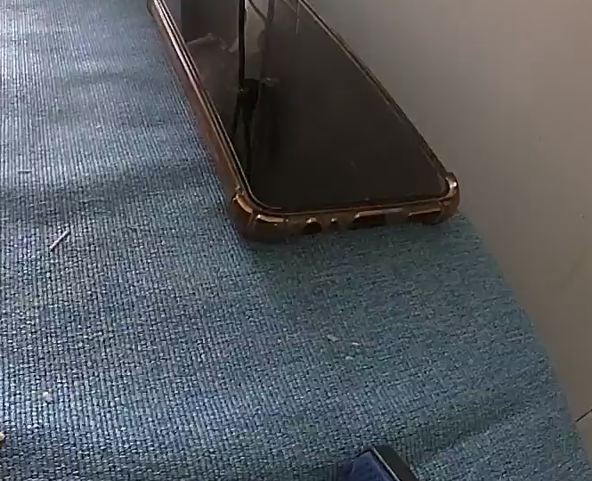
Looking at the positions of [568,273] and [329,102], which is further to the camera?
[568,273]

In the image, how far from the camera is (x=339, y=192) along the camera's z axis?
0.548 feet

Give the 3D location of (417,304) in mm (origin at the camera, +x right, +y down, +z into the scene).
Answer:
(35, 17, 155)

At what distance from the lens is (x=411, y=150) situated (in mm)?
189

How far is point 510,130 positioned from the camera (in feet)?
0.996

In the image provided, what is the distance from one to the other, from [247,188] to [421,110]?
25.4cm

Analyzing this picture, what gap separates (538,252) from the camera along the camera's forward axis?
11.67 inches

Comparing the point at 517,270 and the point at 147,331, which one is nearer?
the point at 147,331

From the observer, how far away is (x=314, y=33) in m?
0.232

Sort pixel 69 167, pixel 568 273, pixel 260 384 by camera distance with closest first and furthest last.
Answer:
pixel 260 384, pixel 69 167, pixel 568 273

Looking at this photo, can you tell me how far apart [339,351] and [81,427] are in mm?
66

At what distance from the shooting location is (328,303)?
14.7 cm

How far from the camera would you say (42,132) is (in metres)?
0.168

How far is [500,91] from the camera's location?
304 mm

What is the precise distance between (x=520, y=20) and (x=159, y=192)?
0.236m

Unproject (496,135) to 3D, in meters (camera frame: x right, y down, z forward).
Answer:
(0.125, -0.063, 0.315)

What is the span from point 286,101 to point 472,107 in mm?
182

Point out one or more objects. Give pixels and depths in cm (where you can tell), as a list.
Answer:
- white wall (578, 77)
- phone (297, 104): 19.4 cm
